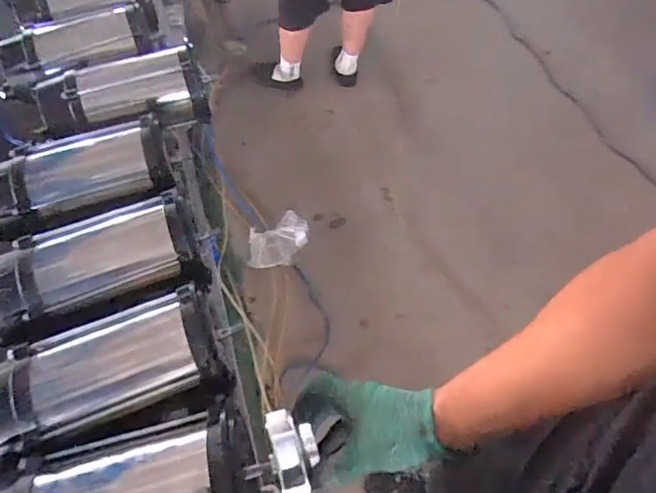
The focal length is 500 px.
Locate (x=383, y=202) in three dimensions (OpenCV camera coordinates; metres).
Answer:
(0.198, -0.159, 1.804)

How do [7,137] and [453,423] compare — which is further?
[7,137]

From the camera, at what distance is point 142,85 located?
0.775m

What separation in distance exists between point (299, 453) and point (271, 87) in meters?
1.810

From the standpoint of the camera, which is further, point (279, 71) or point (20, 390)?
point (279, 71)

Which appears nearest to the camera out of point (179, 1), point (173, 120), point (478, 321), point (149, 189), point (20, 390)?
point (20, 390)

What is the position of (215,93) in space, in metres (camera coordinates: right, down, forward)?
(-0.438, -0.598, 1.901)

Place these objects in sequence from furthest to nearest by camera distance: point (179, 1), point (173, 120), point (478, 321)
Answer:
point (179, 1) → point (478, 321) → point (173, 120)

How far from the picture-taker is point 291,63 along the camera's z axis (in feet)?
6.611

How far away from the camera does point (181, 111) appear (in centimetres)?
82.3

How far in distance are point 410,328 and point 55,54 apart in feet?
3.886

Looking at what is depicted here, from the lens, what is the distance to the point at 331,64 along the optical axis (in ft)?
6.774

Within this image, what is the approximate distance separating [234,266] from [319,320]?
32.0cm

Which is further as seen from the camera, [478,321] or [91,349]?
[478,321]

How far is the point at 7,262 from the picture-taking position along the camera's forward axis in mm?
588

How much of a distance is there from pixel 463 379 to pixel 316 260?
1218mm

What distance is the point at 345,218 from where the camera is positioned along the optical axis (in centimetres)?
174.2

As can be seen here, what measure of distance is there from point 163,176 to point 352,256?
106.1 centimetres

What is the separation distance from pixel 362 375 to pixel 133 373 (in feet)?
3.457

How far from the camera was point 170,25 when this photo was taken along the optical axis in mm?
2107

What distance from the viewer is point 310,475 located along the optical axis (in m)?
0.480

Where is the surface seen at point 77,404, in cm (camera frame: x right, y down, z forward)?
(-26.2, 16.4, 52.5)

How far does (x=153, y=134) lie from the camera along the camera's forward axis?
703 millimetres
